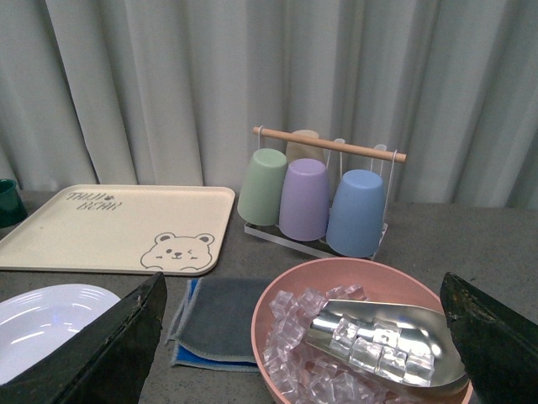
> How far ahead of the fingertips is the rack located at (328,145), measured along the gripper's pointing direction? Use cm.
around 41.9 cm
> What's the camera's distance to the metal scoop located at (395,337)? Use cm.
around 31.1 cm
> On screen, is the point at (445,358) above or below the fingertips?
below
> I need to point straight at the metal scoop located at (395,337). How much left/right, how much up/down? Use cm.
right 11.0 cm, down 19.2 cm
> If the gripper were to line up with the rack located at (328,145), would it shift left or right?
right
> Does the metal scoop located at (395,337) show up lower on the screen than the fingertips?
yes
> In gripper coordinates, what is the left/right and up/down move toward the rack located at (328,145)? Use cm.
right 8.1 cm, down 10.8 cm
